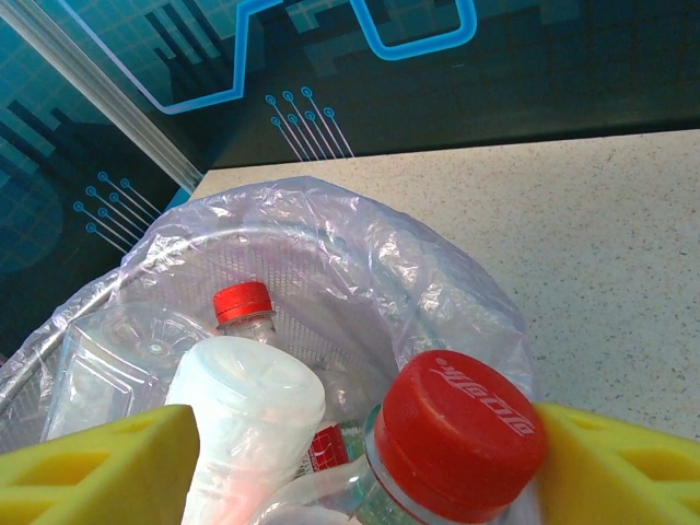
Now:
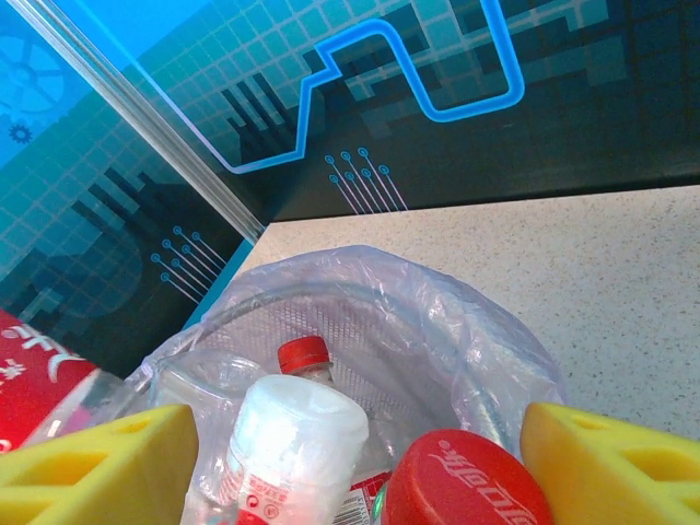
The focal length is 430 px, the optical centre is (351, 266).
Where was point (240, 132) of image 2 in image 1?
[169, 66]
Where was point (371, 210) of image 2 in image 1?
[316, 157]
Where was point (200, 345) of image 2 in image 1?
[122, 292]
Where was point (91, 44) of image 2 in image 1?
out of view
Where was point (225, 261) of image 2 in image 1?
[160, 212]
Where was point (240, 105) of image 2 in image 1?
[167, 33]
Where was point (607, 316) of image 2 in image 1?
[548, 262]
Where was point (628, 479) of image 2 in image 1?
on the gripper
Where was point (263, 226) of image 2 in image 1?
[200, 174]
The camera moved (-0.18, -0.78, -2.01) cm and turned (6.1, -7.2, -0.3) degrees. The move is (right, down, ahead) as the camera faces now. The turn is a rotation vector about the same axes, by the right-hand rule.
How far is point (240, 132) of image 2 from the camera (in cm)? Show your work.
Same point in image 1: (169, 66)
Lens distortion: small
Without the rotation = (169, 66) rotated by (-6.1, 7.2, 0.3) degrees = (237, 126)
Shift in y = 126 - 132 = -6 px, too small to triangulate
Depth by eye ~ 76.8 cm
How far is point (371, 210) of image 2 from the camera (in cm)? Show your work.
Same point in image 1: (316, 157)
Lens distortion: small
Without the rotation = (316, 157) rotated by (-6.1, 7.2, 0.3) degrees = (371, 205)
Shift in y = 205 - 210 = -5 px, too small to triangulate
Depth by eye ~ 77.1 cm
